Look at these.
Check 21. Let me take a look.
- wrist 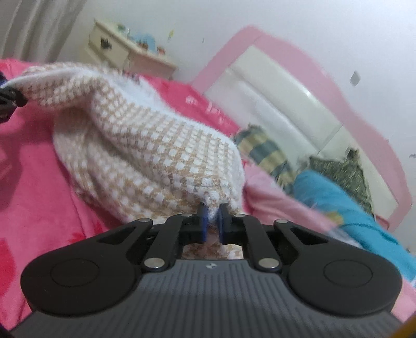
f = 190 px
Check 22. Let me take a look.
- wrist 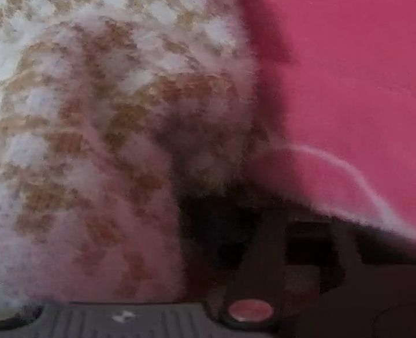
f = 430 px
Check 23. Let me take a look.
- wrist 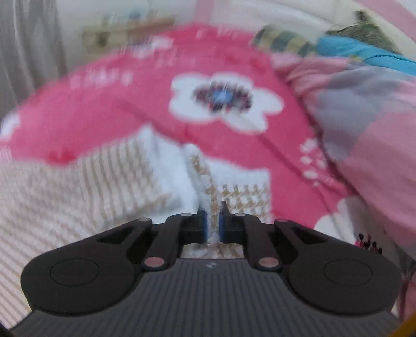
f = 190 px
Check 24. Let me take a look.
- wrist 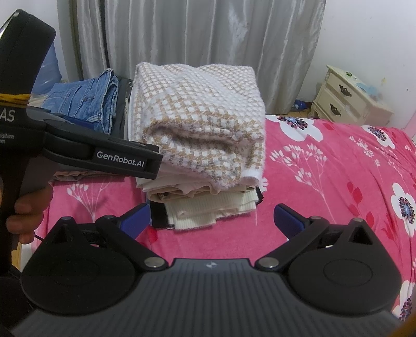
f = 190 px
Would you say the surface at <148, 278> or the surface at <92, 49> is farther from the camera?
surface at <92, 49>

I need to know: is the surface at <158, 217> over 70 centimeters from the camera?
No

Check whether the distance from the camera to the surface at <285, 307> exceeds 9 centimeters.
No

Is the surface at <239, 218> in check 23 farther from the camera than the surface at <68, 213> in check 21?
No

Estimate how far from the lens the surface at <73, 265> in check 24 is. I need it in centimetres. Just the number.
5.0

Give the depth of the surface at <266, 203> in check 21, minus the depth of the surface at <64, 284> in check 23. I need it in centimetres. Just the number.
30.4

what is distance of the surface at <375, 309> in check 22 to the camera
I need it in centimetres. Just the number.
6.5

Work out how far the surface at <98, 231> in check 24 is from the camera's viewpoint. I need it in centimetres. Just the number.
7.7

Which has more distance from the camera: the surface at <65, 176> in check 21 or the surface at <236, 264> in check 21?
surface at <65, 176> in check 21

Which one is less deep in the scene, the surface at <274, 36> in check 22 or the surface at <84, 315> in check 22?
surface at <84, 315> in check 22

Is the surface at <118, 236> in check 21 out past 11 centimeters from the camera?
No

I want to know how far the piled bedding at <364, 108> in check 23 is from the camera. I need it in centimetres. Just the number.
21.7

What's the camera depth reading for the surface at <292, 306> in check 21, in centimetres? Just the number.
4.2

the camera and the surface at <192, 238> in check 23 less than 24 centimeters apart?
Yes

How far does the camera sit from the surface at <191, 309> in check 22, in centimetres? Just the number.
6.6

